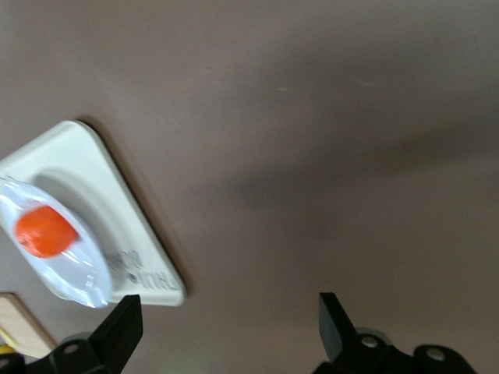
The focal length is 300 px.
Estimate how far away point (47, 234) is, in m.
0.41
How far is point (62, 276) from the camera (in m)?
0.56
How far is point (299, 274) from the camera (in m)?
0.30
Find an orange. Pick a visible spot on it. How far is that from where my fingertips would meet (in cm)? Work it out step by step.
Where the fingertips would meet: at (231, 298), depth ≈ 16.4 cm
Orange: at (42, 230), depth ≈ 40.8 cm
Forward = object depth - fingertip depth = 40.8 - 16.4 = 24.4 cm
Right of the fingertips ≈ -27.4 cm
Down from the fingertips ≈ -0.3 cm
Distance = √(forward² + right² + down²) = √(24.4² + (-27.4)² + (-0.3)²) = 36.7 cm
